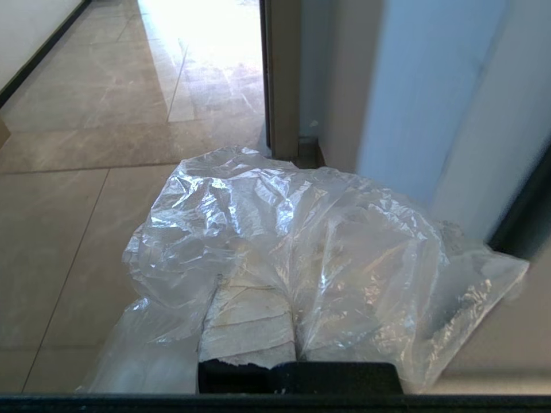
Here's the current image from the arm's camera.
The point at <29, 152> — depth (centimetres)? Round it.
127 centimetres

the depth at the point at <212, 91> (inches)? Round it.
60 inches

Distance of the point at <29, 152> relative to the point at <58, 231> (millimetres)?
459 millimetres

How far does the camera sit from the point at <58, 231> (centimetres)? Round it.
101 centimetres

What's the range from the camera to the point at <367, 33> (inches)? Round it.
25 inches

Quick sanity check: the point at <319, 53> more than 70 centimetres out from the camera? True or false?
True

